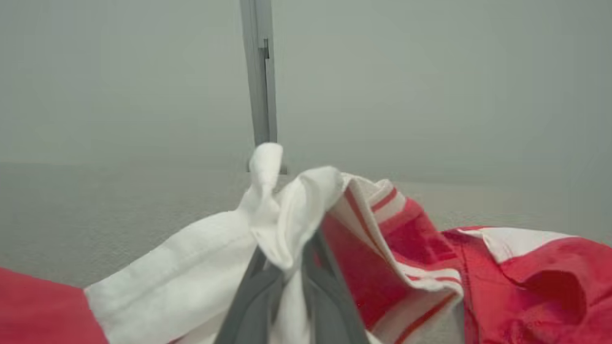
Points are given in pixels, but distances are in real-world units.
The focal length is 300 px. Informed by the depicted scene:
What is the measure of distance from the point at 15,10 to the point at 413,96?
889mm

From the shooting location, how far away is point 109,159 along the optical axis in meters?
0.815

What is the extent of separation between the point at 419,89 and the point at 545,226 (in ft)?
1.170

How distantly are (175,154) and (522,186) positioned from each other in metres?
0.822

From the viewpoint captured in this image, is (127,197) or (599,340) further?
(127,197)

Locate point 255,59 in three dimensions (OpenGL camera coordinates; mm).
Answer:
(-107, 233, -649)

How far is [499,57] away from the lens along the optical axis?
0.570 meters

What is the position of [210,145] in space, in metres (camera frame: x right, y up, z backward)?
(-0.242, 0.067, -0.759)

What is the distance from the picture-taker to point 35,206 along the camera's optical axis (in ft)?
1.121

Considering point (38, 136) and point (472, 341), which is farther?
point (38, 136)

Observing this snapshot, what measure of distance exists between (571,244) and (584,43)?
1.608 feet

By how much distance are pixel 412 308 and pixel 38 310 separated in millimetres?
249

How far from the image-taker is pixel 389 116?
2.131 feet

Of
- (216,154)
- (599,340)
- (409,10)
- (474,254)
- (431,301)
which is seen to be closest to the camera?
(431,301)

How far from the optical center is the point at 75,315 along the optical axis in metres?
0.191

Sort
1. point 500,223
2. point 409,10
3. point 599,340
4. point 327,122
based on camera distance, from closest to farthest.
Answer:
1. point 599,340
2. point 500,223
3. point 409,10
4. point 327,122

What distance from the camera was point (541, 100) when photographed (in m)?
0.591

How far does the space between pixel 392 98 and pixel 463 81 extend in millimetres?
129

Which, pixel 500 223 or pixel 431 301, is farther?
pixel 500 223

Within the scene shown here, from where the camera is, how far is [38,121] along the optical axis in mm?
787

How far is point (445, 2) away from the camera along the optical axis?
0.544m

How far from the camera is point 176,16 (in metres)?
0.624

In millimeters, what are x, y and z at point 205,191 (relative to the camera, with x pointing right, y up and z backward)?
(-129, -24, -378)
